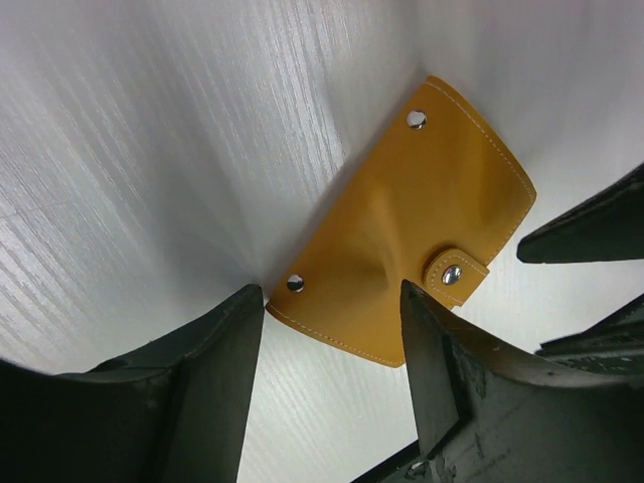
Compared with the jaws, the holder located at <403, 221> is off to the right.
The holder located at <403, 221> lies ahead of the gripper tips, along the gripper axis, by 2.2 cm.
